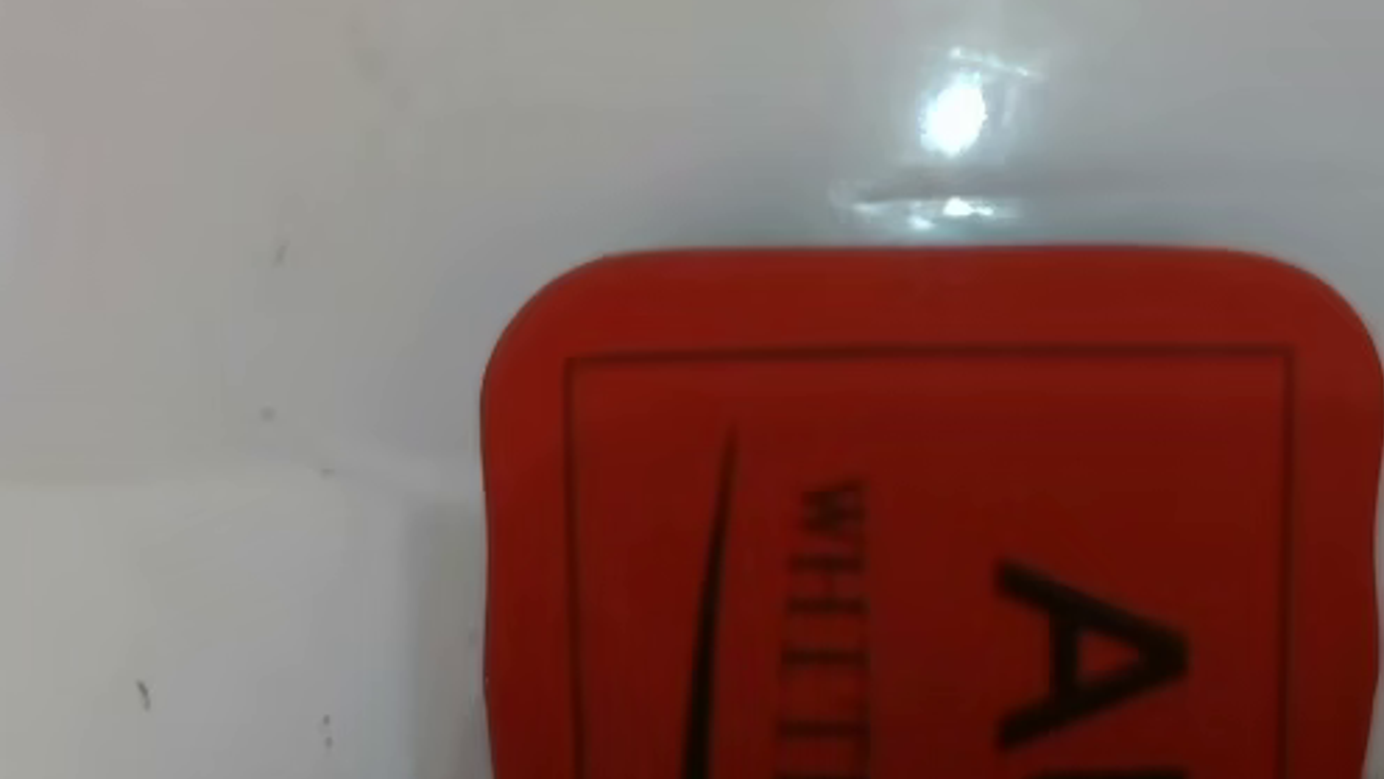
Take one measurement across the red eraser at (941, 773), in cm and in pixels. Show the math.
True size: about 5.2 cm
Opposite edges: (495, 773), (1360, 773)
Size in the image = 1360 - 495 = 865 px
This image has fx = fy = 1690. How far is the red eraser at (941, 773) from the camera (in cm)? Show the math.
Distance from the camera = focal length * true size / size in the image = 1690 * 5.2 / 865 = 10.2 cm
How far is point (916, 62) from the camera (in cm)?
12.1
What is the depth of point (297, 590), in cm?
12.7
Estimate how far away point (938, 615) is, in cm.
10.1
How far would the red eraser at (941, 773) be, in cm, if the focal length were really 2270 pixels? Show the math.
Distance from the camera = focal length * true size / size in the image = 2270 * 5.2 / 865 = 13.6 cm
